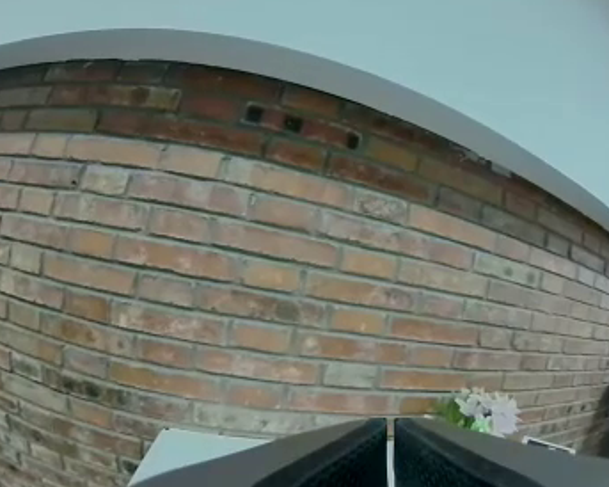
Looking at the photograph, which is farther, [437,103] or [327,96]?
[327,96]

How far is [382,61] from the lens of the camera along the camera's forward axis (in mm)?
386

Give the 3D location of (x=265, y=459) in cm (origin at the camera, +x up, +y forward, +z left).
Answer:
(-6.6, 7.0, 1.6)

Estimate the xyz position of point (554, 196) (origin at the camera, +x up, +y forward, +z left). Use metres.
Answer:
(0.164, 0.540, -0.673)

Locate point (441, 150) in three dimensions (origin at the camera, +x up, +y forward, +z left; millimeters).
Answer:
(215, 528, -285)

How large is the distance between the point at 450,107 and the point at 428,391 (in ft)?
1.905

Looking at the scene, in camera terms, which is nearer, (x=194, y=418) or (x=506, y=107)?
(x=506, y=107)

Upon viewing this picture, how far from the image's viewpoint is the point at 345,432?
84 mm

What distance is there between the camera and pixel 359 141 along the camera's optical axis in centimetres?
52.1

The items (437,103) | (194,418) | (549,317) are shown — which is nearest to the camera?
(437,103)

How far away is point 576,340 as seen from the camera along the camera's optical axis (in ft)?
1.700

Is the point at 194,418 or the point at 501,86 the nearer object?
the point at 501,86

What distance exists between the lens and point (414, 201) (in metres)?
0.520

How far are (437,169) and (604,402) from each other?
1175 mm

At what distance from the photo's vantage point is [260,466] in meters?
0.066

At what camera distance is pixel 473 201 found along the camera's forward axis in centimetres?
52.6

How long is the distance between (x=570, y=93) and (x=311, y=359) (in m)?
0.863

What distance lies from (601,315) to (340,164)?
0.989 meters

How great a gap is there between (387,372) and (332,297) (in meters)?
0.200

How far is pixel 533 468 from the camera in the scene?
0.039m

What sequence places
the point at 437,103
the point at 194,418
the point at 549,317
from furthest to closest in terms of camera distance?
the point at 549,317 > the point at 194,418 > the point at 437,103

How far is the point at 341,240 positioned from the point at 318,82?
0.286 metres

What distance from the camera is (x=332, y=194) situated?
1.683ft
